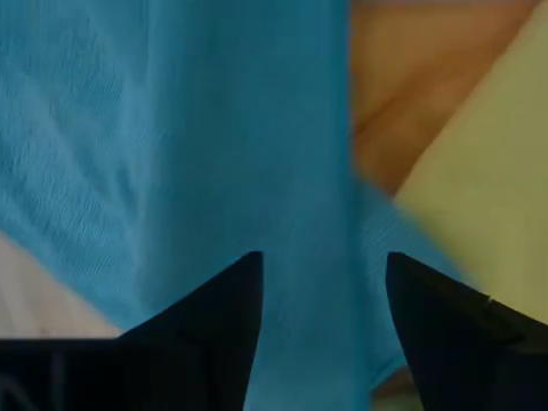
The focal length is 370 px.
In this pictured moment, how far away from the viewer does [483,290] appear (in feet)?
0.430

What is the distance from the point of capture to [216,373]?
0.203 feet

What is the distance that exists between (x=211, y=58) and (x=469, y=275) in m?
0.136

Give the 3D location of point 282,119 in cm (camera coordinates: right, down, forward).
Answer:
(0.4, -3.6, 15.6)

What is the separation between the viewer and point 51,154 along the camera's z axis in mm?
205

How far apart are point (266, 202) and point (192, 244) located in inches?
1.77

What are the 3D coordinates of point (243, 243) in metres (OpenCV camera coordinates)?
(-0.014, 0.018, 0.173)

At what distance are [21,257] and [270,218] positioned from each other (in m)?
0.189

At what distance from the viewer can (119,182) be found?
0.196 metres

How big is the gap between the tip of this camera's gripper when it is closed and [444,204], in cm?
5.3

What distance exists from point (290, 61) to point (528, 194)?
0.102 m

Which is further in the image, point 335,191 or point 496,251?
point 335,191

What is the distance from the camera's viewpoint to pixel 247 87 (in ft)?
0.520

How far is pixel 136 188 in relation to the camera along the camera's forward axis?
191mm

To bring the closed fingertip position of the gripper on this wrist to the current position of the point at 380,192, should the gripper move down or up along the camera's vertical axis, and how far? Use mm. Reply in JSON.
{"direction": "up", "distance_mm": 25}

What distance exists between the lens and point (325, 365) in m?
0.166

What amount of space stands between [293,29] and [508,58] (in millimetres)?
79

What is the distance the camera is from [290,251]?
0.538ft

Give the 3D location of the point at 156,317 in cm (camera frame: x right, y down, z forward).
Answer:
(-2.1, 2.0, 6.7)

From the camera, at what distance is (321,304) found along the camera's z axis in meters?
0.162

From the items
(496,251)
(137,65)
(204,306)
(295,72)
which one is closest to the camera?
(204,306)

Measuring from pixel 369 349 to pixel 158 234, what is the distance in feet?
0.375

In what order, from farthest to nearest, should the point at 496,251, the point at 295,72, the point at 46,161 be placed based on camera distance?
1. the point at 46,161
2. the point at 295,72
3. the point at 496,251

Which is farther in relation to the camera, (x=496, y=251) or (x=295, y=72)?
(x=295, y=72)

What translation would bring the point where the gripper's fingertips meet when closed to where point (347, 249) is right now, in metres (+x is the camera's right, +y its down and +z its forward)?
(0.014, -0.002, 0.045)

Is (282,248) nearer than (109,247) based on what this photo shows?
Yes

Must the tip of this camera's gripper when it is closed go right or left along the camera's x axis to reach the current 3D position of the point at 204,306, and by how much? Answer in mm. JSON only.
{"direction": "left", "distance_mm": 31}
